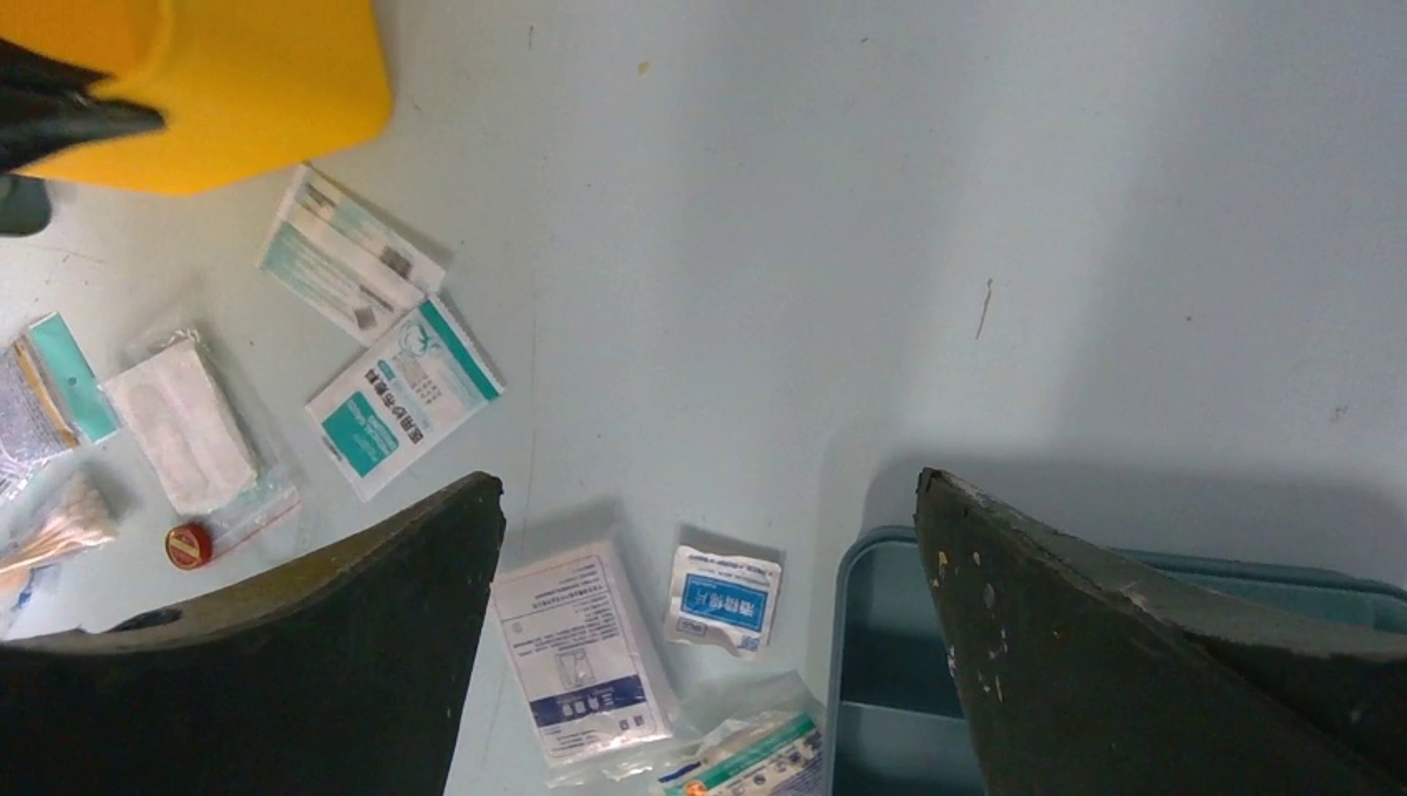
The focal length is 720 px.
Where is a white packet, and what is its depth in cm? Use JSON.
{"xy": [412, 388], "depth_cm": 36.1}
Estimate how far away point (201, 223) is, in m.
0.379
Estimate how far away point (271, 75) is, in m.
0.277
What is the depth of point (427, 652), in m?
0.109
